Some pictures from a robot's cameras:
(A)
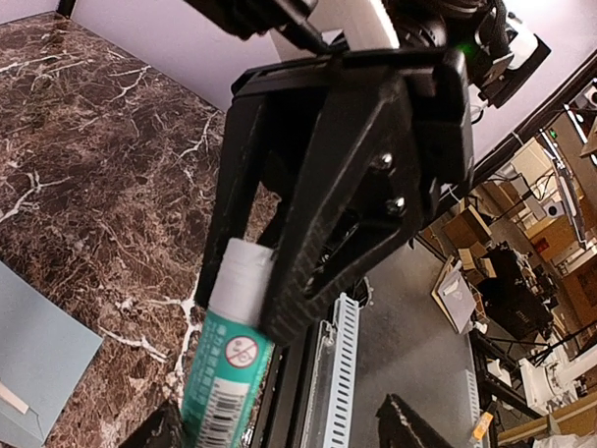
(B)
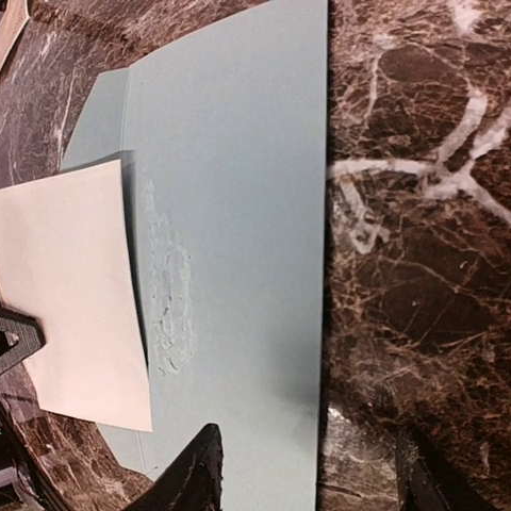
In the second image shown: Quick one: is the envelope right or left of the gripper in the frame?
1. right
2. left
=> 2.
